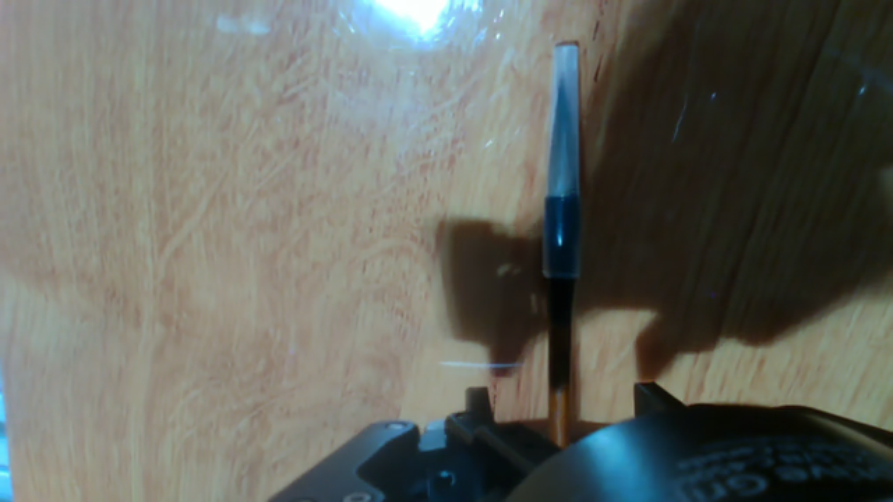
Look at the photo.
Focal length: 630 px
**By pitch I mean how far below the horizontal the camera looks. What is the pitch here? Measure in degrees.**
64

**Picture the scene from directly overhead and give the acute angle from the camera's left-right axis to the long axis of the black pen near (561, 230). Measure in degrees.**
86

